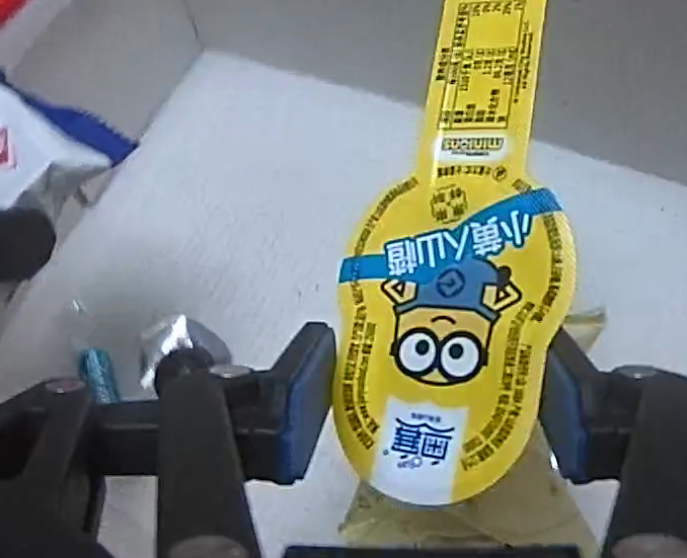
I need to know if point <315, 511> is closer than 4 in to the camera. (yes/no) no
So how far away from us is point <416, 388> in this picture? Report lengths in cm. 13.1
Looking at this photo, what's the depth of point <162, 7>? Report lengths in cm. 31.1
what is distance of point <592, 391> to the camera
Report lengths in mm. 101
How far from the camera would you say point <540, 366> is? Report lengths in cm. 12.5
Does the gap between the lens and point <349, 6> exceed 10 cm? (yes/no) yes
